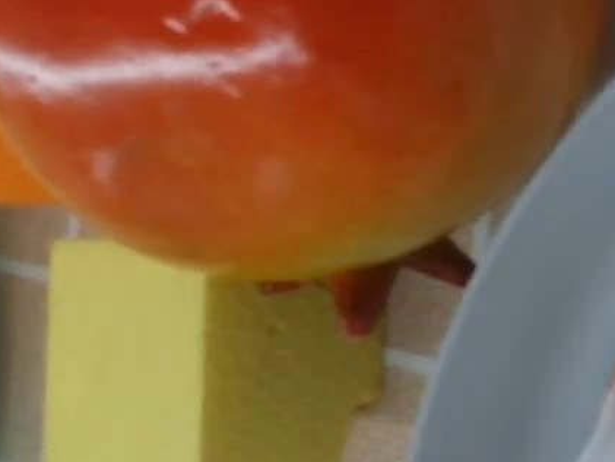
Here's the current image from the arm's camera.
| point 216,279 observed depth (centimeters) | 18.8 |
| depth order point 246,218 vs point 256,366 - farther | point 256,366 |
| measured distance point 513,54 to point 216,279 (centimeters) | 5.6 |
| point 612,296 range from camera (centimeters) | 16.8 |
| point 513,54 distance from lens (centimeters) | 15.5 |
